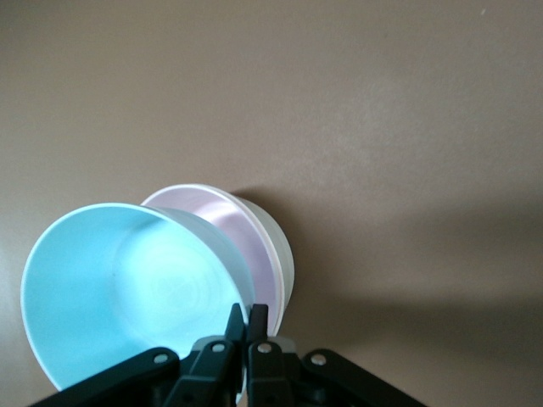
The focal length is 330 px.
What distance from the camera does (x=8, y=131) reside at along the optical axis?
0.365 m

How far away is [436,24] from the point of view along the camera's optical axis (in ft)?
0.596

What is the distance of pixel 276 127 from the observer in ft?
0.745

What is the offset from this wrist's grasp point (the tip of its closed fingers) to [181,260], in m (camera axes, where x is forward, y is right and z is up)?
(0.024, -0.042, 0.028)

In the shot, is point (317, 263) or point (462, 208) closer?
point (462, 208)

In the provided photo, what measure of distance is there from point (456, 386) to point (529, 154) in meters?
0.135

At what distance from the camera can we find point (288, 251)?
0.727ft

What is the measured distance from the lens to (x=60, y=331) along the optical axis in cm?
16.5

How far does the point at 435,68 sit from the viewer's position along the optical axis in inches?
7.21

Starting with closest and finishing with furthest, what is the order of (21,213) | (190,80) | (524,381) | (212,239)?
(212,239), (524,381), (190,80), (21,213)

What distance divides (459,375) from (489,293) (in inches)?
2.02

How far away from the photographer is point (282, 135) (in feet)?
0.740

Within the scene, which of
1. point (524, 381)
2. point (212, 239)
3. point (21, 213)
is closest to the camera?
point (212, 239)

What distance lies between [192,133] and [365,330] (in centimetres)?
19.0

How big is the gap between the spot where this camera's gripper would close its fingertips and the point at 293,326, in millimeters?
77

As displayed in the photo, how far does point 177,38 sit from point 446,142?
0.696 ft

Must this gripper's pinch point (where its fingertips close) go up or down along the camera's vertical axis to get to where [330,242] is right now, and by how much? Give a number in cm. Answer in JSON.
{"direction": "up", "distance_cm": 3.5}

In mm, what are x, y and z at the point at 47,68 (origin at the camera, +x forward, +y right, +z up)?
(329, -229, 138)

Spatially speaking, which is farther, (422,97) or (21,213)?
(21,213)

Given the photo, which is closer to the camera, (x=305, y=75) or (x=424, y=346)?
(x=424, y=346)

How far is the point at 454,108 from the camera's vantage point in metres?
0.181

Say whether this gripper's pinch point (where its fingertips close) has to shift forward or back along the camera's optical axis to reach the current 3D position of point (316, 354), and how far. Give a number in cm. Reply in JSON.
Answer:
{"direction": "back", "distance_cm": 5.3}

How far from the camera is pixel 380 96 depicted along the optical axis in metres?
0.197

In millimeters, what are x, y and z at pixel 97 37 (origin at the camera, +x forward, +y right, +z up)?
(297, -160, 153)

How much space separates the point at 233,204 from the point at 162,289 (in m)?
0.071

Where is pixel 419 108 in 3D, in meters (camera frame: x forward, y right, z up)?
(0.188, 0.084, 0.056)

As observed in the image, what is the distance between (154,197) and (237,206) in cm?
6.9
